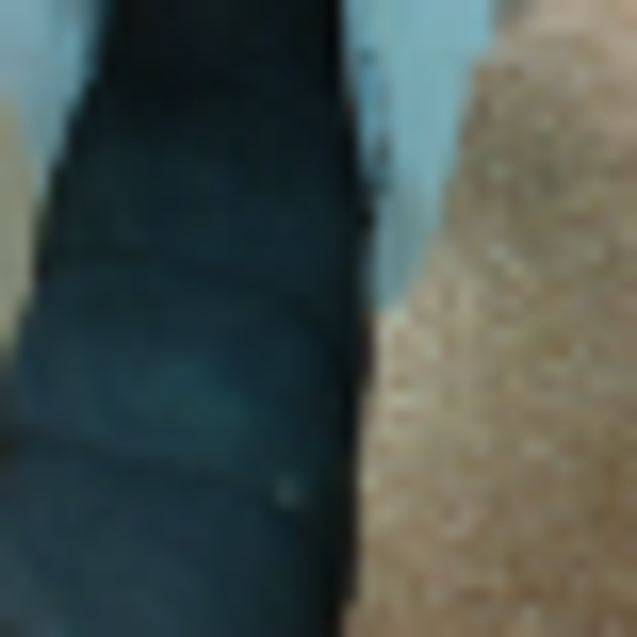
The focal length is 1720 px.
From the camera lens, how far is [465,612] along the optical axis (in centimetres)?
29.1

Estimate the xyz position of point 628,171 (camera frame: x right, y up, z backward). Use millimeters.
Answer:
(60, 28, -330)

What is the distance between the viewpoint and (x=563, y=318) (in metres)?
0.317

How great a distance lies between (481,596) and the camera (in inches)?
11.50

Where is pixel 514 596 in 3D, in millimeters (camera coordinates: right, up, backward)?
(33, -46, -291)

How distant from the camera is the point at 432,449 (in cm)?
30.8

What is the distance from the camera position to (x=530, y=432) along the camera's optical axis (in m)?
0.306

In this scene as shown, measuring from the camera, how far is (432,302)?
1.061 feet

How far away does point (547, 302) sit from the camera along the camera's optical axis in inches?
12.56

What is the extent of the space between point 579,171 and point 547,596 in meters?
0.087

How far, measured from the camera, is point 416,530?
300 mm

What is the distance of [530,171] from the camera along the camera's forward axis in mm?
335

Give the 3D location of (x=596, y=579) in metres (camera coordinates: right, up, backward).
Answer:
(0.046, -0.043, -0.289)
